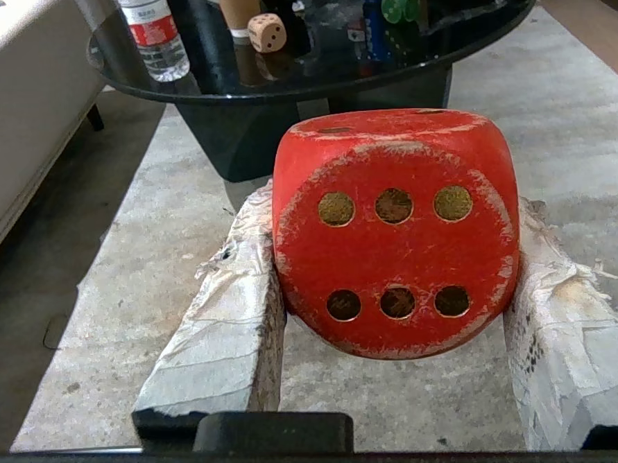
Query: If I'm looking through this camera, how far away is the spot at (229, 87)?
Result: about 703 mm
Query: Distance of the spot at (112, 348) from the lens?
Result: about 940 mm
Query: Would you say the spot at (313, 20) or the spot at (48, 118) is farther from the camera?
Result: the spot at (48, 118)
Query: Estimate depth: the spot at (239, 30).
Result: about 849 mm
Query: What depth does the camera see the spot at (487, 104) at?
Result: about 1335 mm
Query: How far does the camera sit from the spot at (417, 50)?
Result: about 696 mm
